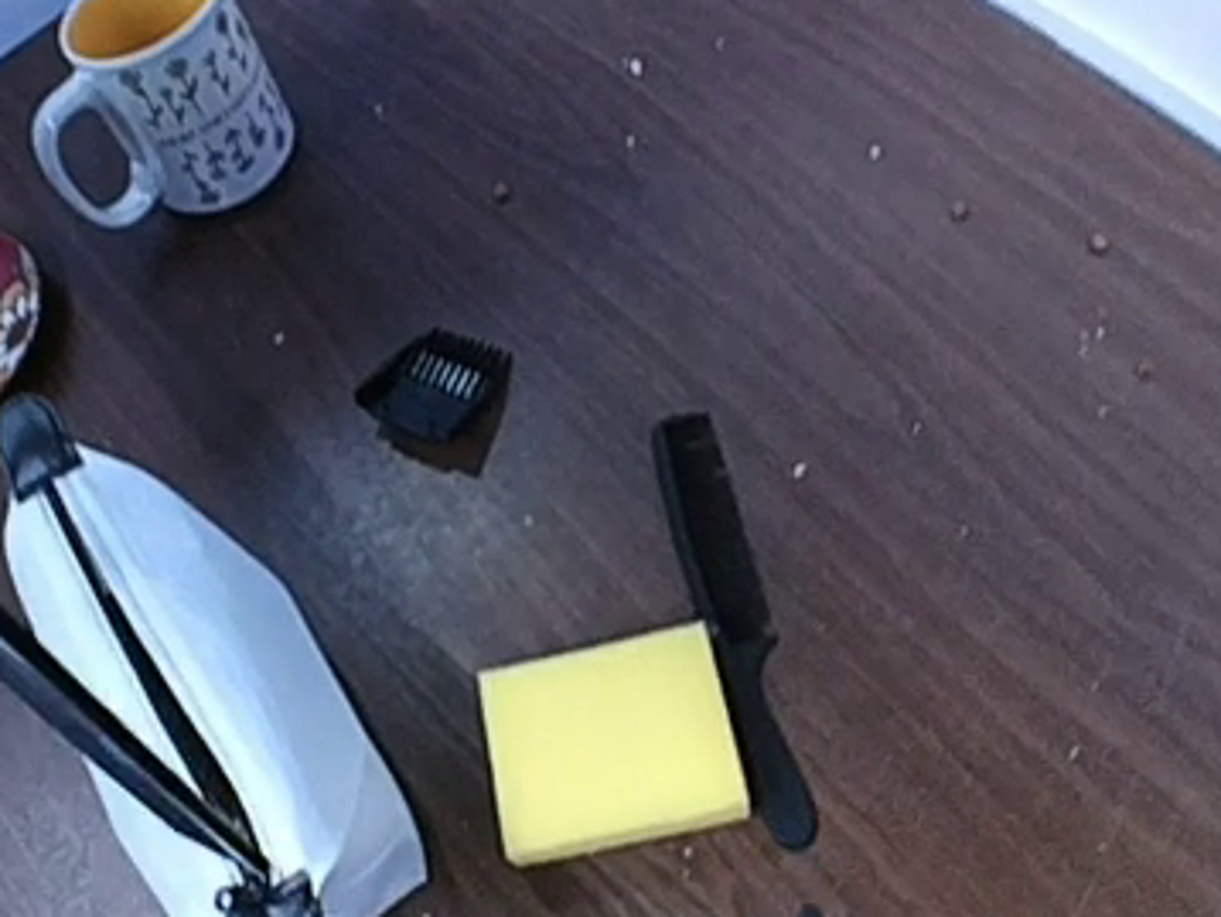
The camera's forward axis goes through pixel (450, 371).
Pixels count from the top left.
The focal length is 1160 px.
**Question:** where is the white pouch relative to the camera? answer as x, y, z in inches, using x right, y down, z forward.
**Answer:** (-3.1, 3.3, 15.0)

